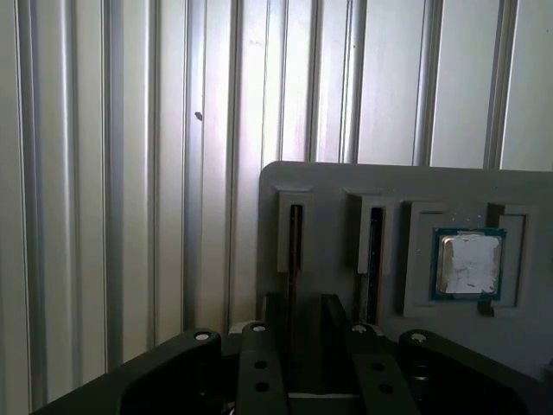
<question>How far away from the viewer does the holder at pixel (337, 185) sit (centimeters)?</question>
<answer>16.9</answer>
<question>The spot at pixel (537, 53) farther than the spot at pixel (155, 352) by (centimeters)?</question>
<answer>7.9</answer>
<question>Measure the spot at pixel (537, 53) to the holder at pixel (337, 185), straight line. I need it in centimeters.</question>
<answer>12.8</answer>
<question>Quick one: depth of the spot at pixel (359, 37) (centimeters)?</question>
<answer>17.3</answer>
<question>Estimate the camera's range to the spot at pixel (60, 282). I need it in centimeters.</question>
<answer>17.9</answer>
